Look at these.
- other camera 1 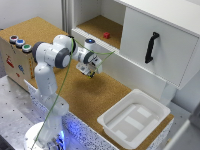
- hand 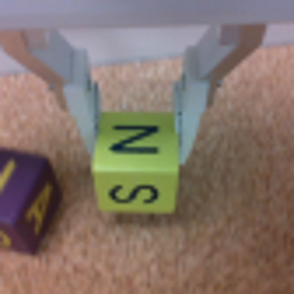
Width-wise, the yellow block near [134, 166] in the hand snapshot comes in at 3.5 centimeters.
